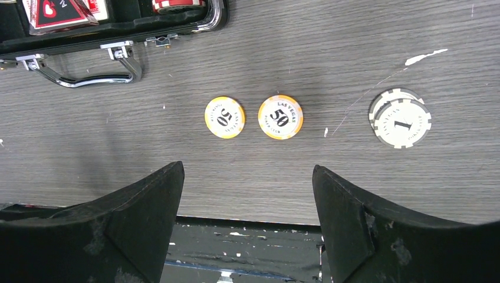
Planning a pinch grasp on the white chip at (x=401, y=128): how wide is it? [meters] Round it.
Approx. 0.04m.

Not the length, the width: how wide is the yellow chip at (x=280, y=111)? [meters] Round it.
Approx. 0.04m.

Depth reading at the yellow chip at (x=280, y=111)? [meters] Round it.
Approx. 0.22m.

